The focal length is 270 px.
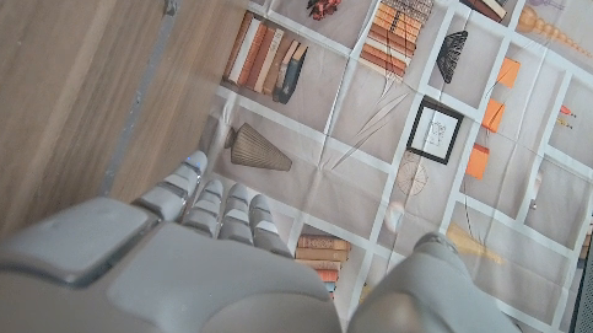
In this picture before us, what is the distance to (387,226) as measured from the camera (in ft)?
1.86

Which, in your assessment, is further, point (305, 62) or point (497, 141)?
point (497, 141)

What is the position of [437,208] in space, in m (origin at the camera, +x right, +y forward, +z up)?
(0.291, 0.589, -0.081)

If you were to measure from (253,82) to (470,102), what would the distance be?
462mm

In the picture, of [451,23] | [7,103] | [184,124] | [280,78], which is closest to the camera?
[7,103]

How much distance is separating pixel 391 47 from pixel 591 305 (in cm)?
130.0

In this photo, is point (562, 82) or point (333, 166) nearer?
point (333, 166)

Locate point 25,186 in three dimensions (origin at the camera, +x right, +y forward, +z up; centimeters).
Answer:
(-14.8, 13.8, -1.0)

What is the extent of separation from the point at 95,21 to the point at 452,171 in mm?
635

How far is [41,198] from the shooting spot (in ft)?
0.50

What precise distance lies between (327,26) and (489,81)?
1.206 ft

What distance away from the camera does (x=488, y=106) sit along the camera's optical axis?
0.62m

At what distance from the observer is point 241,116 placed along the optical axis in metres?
0.53

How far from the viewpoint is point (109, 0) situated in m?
0.16

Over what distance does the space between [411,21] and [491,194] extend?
379 millimetres

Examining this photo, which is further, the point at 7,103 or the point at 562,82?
the point at 562,82

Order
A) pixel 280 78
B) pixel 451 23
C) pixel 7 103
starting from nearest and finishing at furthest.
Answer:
1. pixel 7 103
2. pixel 280 78
3. pixel 451 23

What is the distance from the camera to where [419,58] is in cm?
60.2

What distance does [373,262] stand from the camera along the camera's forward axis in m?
0.56

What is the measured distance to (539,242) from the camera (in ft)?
2.05

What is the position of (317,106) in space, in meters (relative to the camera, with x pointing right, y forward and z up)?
(0.040, 0.558, 0.111)

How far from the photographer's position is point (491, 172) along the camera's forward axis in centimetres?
61.5

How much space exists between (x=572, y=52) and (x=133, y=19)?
878 millimetres
